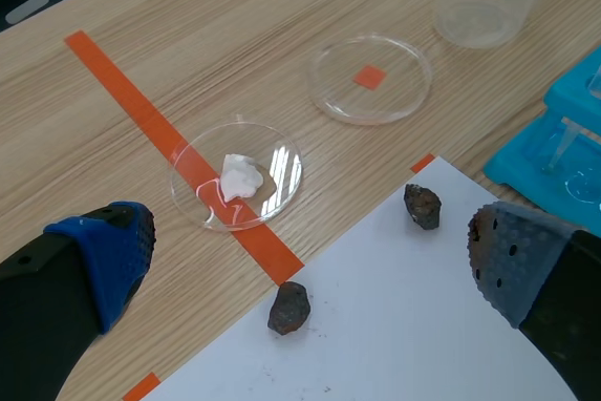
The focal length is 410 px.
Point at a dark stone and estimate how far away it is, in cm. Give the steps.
Location: (291, 308)
Opposite edges: (280, 334), (300, 284)
Span in pixels = sqrt((300 - 280)^2 + (334 - 284)^2) = 54 px
Real span ≈ 2.8 cm
Depth = focal length * real span / span in pixels = 410 * 2.8 / 54 = 21.3 cm
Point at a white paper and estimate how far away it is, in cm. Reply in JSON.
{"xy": [403, 371], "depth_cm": 20.8}
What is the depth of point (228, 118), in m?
0.31
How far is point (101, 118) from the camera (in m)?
0.32
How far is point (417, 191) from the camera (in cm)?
23.6
